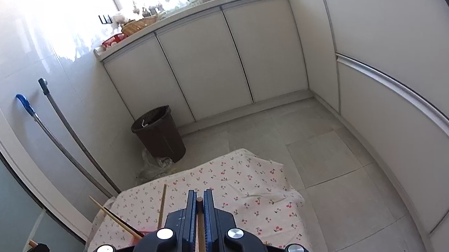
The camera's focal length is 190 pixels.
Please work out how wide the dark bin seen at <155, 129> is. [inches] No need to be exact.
8 in
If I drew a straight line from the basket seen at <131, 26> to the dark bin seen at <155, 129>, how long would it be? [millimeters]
709 mm
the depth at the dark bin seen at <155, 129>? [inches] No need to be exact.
40 in
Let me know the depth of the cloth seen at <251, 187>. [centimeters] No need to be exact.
46 cm
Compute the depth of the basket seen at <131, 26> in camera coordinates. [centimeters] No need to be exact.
99 cm
